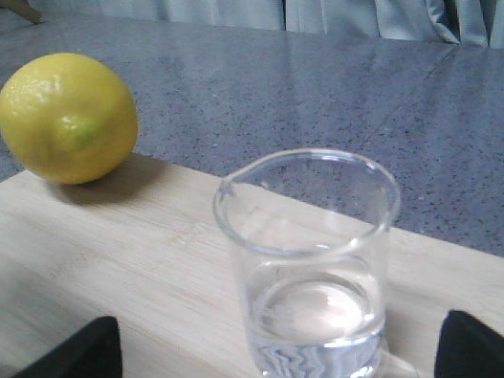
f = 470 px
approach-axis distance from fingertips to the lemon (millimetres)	115
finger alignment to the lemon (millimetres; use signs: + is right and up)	-96, 43
